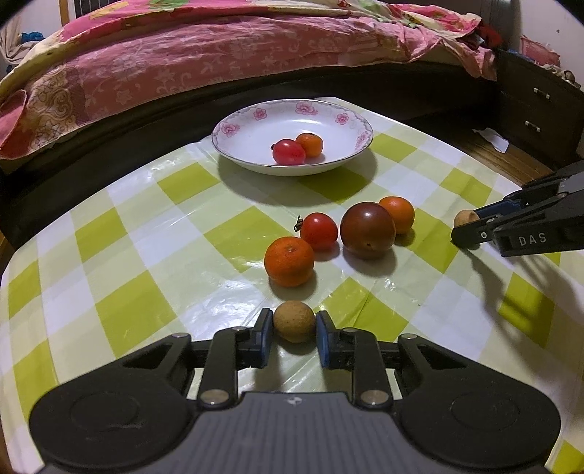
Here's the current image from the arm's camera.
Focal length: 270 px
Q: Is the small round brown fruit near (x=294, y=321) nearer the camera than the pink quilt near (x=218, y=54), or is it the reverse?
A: The small round brown fruit
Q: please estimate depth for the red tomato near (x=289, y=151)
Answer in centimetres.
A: Around 26.2 centimetres
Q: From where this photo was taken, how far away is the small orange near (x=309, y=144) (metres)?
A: Around 0.276 metres
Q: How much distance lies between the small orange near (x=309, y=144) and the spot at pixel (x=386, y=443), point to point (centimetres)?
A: Around 27.9 centimetres
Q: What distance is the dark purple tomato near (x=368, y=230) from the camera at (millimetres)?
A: Around 184 millimetres
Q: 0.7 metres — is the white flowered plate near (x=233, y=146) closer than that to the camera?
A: Yes
